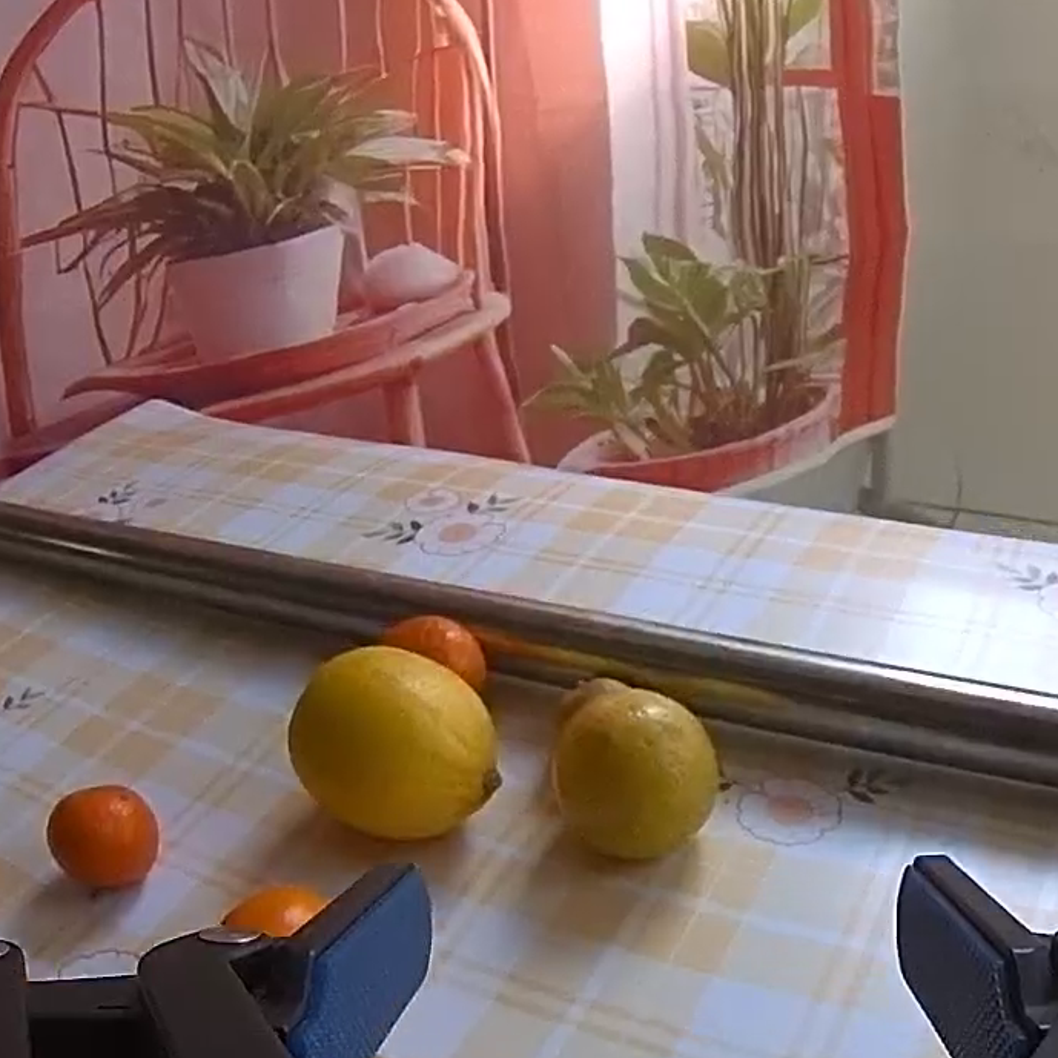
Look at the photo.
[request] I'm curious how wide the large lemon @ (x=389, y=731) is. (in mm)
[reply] 61 mm
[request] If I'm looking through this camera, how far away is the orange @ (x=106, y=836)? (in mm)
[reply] 305 mm
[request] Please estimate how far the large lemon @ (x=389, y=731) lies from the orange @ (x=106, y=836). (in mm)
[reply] 94 mm
